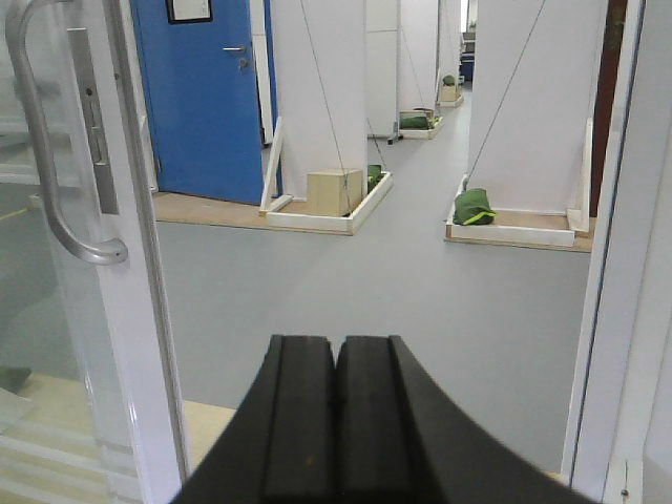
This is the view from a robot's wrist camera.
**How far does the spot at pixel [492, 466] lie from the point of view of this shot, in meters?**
0.070m

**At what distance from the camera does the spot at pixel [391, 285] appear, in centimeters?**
228.0cm

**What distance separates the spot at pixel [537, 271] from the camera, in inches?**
93.2in

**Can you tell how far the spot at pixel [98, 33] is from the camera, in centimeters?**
57.2cm

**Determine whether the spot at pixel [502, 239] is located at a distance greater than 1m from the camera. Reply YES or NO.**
YES

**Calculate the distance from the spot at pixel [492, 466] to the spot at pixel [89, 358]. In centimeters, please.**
79.8cm

